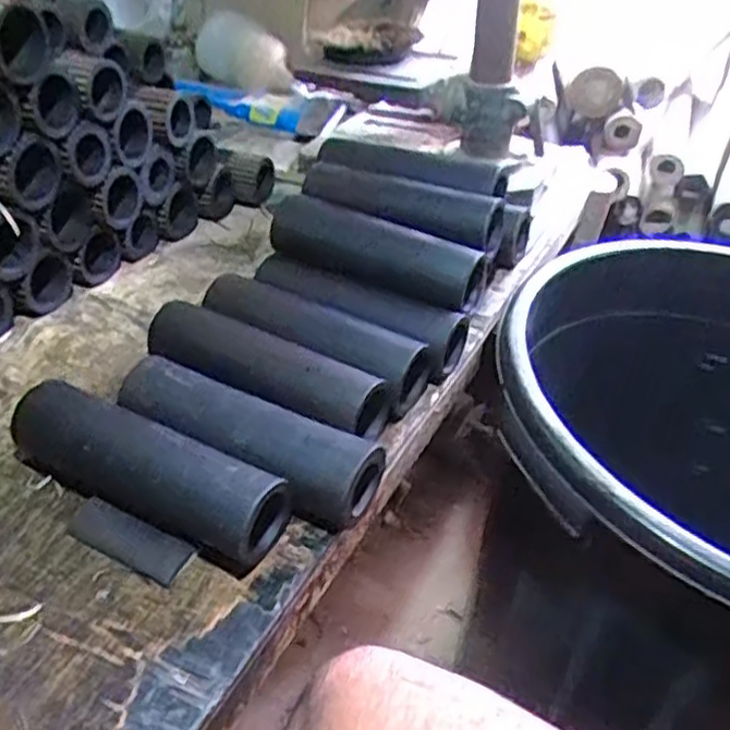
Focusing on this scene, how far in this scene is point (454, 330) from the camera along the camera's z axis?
0.58 metres

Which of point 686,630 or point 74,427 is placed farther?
point 686,630

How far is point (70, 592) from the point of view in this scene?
43.0cm

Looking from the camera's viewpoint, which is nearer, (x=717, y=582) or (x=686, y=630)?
(x=717, y=582)

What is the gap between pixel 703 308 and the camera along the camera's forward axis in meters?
0.84

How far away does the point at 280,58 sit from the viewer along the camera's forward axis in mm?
1032

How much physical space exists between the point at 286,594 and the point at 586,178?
27.70 inches

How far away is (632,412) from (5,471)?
721mm

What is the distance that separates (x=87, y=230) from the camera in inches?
25.75

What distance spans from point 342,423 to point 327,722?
178 millimetres

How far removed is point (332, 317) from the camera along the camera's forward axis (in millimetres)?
578

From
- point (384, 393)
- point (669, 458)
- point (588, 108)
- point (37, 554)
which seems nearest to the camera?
point (37, 554)

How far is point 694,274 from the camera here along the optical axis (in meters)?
0.86

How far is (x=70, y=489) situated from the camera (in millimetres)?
489

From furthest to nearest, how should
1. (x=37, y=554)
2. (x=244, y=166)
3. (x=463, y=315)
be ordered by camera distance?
(x=244, y=166)
(x=463, y=315)
(x=37, y=554)

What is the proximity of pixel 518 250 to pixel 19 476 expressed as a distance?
1.556ft

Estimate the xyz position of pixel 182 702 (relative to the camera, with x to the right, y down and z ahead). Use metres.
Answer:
(-0.092, 0.170, 0.387)

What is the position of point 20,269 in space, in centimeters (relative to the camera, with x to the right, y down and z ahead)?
(-27.0, -7.5, 60.1)

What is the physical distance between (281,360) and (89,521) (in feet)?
0.53

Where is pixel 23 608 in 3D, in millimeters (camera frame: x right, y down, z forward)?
(-187, 133, 419)

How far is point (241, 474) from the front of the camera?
444 millimetres

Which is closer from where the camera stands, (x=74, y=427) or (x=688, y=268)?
(x=74, y=427)

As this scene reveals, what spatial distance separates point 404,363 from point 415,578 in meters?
0.61
